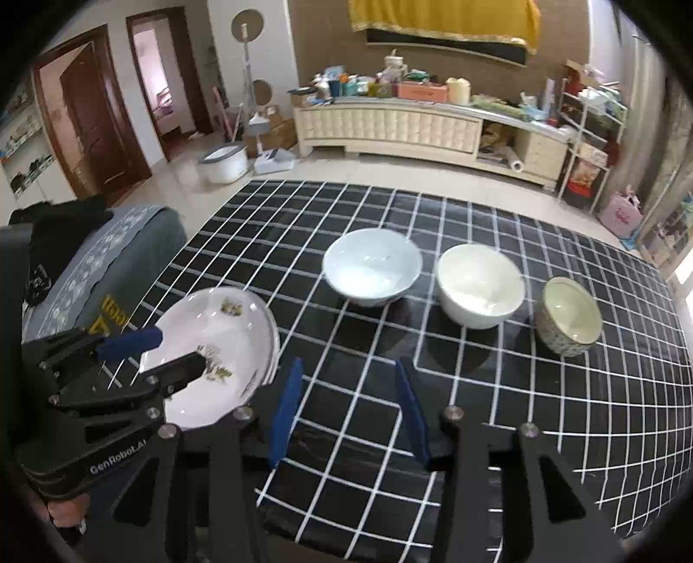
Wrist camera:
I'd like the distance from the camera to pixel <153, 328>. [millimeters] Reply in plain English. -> I'd say 165 mm.
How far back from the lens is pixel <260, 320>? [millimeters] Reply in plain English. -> Maybe 287 mm.
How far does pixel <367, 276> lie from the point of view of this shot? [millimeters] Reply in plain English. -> I'd say 352 mm.
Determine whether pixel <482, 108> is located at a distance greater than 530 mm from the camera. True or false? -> True.
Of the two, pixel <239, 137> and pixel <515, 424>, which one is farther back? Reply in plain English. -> Pixel <239, 137>, it's more distant.
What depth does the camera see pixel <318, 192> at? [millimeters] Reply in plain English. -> The depth is 516 mm.
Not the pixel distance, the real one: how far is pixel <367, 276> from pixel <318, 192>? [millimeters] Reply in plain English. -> About 262 mm.
